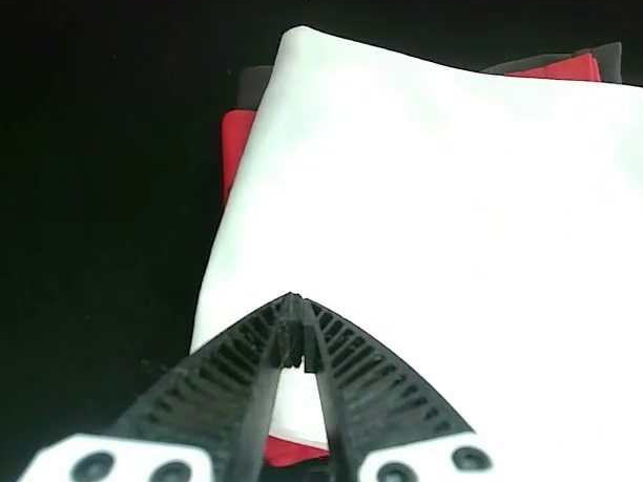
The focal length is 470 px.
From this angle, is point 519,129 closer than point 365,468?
No

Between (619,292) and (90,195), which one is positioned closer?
(619,292)

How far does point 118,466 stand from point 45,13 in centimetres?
26.5

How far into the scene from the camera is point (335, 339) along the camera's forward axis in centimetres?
11.3

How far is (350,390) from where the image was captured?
97mm

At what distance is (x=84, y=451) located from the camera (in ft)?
0.25

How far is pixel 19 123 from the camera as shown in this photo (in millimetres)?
246

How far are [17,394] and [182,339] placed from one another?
0.08m

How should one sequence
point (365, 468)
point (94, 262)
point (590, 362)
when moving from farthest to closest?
point (94, 262)
point (590, 362)
point (365, 468)

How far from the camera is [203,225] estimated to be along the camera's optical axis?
0.24 metres

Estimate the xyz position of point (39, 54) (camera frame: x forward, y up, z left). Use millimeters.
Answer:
(251, 98, 148)

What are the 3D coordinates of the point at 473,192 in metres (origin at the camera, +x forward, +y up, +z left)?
(0.182, 0.019, -0.059)

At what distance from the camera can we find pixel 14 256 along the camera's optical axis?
23.7 cm

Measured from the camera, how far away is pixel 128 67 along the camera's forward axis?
0.25 m

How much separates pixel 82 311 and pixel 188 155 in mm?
93

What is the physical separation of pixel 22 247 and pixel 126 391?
0.289 feet

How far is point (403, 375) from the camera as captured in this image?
0.10m
